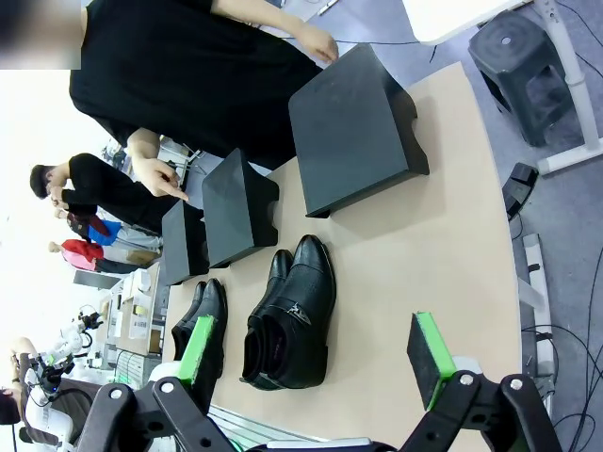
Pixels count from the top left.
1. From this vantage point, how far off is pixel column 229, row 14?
Around 65.7 cm.
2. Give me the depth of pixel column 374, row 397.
Around 45.3 cm.
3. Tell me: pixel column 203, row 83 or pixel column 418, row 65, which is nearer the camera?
Pixel column 203, row 83.
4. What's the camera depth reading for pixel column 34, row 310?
Around 329.5 cm.
